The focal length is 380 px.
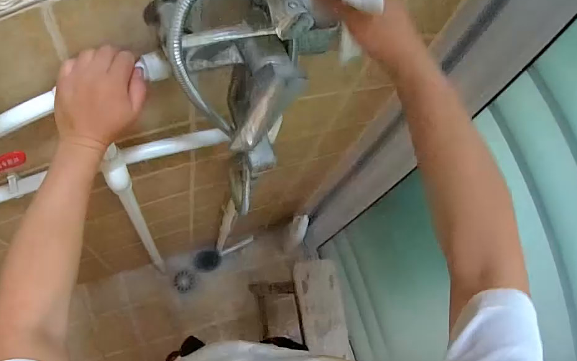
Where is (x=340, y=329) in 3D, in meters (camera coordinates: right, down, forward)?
(0.154, 0.399, 0.989)

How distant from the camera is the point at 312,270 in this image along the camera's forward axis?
1.020 meters

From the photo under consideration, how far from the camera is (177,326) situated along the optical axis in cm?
125.3

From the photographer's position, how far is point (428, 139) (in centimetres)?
32.4

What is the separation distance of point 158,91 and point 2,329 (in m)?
0.392

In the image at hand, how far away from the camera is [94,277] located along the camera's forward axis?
117.2cm

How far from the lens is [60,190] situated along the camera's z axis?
0.322 meters

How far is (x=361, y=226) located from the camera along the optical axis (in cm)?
107.1

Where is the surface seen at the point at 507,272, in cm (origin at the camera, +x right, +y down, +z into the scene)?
(19.5, 6.8, 28.6)

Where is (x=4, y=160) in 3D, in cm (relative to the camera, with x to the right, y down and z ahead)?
(-29.9, -3.4, 32.7)

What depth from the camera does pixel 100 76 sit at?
35.0 centimetres

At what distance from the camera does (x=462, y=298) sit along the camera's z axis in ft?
1.012

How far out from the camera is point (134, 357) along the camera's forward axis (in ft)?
3.803
